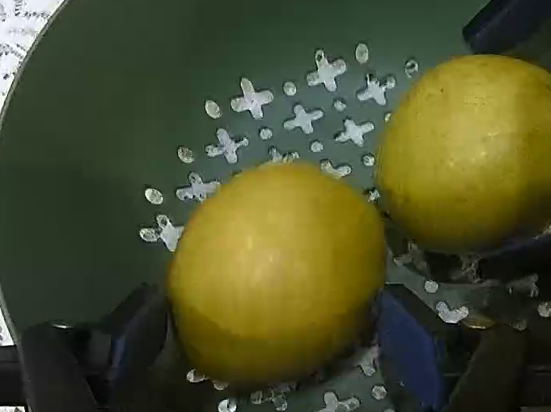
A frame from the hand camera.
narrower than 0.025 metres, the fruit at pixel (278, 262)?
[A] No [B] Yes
[A]
